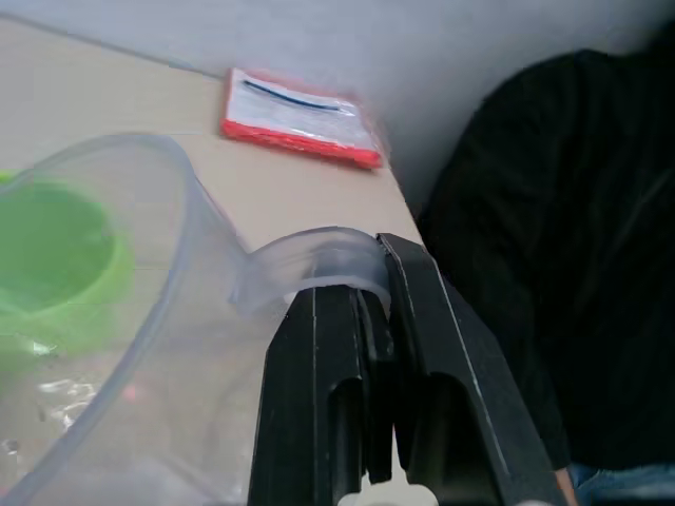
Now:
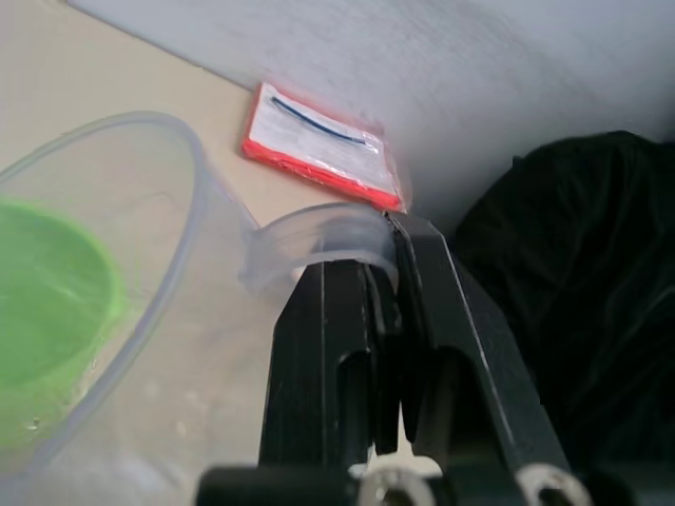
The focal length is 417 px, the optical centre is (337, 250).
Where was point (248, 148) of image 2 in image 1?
[227, 128]
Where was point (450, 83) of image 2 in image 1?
[409, 35]
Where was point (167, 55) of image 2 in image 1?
[138, 60]
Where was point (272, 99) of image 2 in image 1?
[244, 83]
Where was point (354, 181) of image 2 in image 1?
[333, 143]
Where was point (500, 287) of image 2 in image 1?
[489, 216]
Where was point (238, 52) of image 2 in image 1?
[203, 44]
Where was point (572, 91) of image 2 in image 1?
[528, 18]
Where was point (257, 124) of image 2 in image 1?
[233, 107]
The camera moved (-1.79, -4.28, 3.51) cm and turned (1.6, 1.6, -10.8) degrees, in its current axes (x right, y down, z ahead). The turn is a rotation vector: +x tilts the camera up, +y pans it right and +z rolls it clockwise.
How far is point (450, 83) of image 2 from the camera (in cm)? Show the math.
Match in image 1: (409, 35)
Lens distortion: small
Without the rotation = (409, 35) rotated by (-1.6, -1.6, 10.8) degrees = (433, 66)
Shift in x = 433 - 450 = -17 px
Pixels from centre = 433 - 337 = 96 px
Depth = (focal length * move right - pixels from centre * move ahead) / shift = (417 * (-1.79) - 96 * 3.51) / (-17) = (-746.43 - 336.96) / (-17) = -1083.39 / (-17) = 63.7 cm
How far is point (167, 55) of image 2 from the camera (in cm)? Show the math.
Match in image 1: (138, 60)
Lens distortion: small
Without the rotation = (138, 60) rotated by (-1.6, -1.6, 10.8) degrees = (165, 37)
Shift in y = 37 - 55 = -18 px
Pixels from centre = 37 - 250 = -213 px
Depth = (focal length * move down - pixels from centre * move ahead) / shift = (417 * (-4.28) - (-213) * 3.51) / (-18) = (-1784.76 - (-747.63)) / (-18) = -1037.13 / (-18) = 57.6 cm
